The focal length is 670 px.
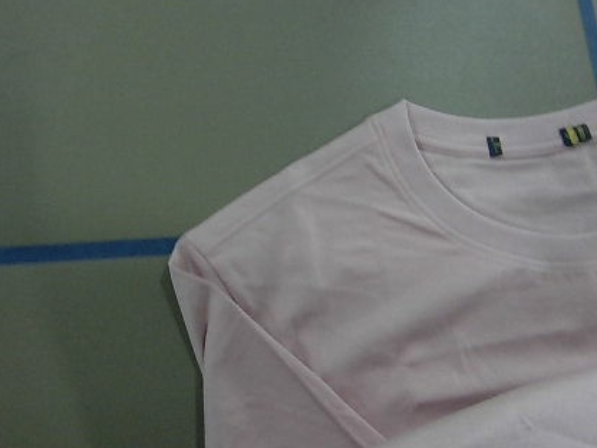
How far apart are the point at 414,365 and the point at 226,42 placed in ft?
0.695

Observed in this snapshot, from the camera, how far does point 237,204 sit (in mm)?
370

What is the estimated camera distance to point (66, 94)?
0.374 metres

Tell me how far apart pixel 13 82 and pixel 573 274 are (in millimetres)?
334

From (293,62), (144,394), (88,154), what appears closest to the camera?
(144,394)

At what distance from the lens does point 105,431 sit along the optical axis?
1.112ft

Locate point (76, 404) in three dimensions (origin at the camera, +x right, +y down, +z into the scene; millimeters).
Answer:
(-114, 93, 340)

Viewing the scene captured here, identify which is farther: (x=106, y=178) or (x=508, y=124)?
(x=508, y=124)

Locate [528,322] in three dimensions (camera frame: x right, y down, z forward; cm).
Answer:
(12.5, 5.3, 37.4)

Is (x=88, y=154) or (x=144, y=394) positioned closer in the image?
(x=144, y=394)

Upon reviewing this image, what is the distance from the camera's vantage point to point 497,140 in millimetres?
395

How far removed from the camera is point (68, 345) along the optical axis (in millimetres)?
346

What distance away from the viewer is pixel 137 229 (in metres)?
0.363

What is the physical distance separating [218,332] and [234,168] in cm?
9.2

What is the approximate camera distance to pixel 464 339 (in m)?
0.369

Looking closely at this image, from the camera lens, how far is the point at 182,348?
0.353 m

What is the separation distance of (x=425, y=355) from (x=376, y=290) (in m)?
0.042

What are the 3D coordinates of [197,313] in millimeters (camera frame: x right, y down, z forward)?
(-54, 48, 354)

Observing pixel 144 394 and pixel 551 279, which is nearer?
pixel 144 394

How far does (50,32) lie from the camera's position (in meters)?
0.380

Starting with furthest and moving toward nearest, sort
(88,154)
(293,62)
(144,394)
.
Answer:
(293,62) → (88,154) → (144,394)

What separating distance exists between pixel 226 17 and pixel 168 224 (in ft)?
0.427

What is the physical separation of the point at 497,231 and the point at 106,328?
22.1 centimetres
